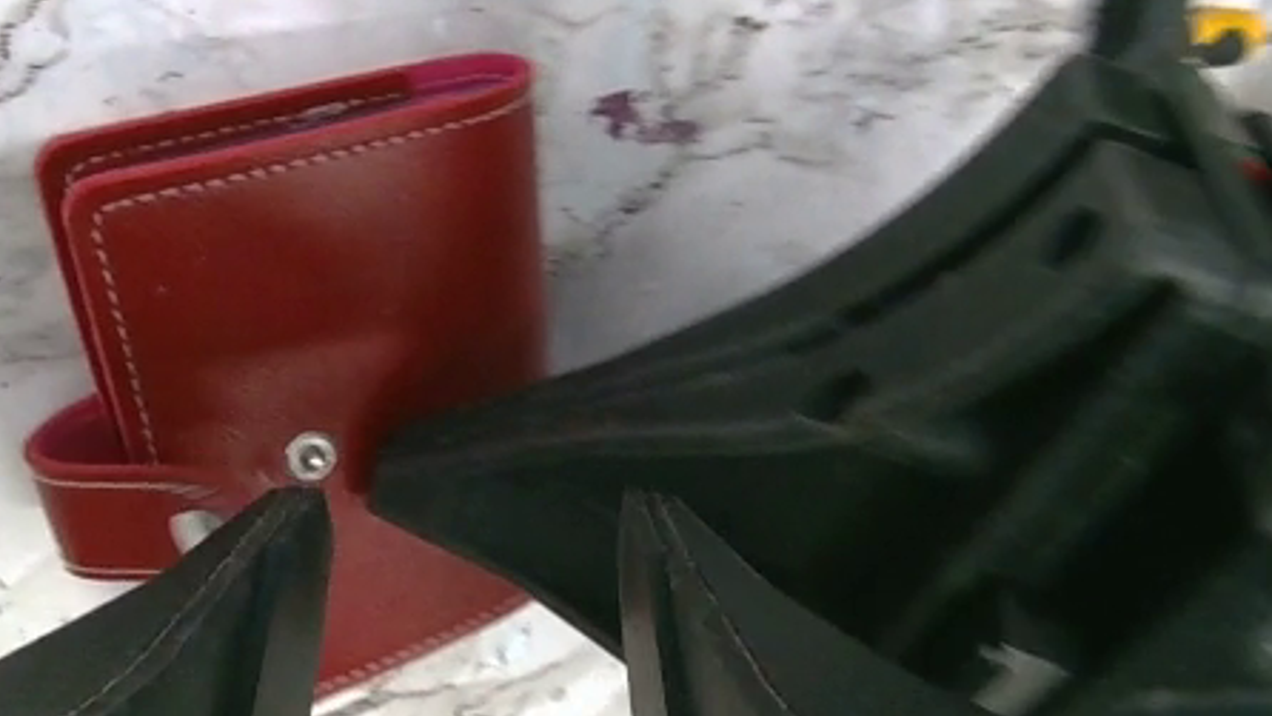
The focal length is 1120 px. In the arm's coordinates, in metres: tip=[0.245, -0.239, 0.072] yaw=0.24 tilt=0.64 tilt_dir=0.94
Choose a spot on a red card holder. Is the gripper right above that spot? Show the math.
Red card holder: pixel (306, 269)
Where the gripper would land: (315, 349)
Offset right in the picture ≈ -0.009 m
Offset up in the picture ≈ 0.024 m
Picture right, in the arm's axes = (cos(yaw), sin(yaw)) = (cos(0.24), sin(0.24)) = (0.971, 0.238)
Picture up, in the arm's axes = (-sin(yaw), cos(yaw)) = (-0.238, 0.971)
Move = offset right × picture right + offset up × picture up = -0.009 × (0.971, 0.238) + 0.024 × (-0.238, 0.971) = (-0.014, 0.021) m
Target = tip + move = (0.245, -0.239) + (-0.014, 0.021) = (0.231, -0.218) m
Length of the move = √((-0.014)² + 0.021²) = 0.025 m
Lined up (within 0.02 m)? 0.025 ≥ 0.02, so no
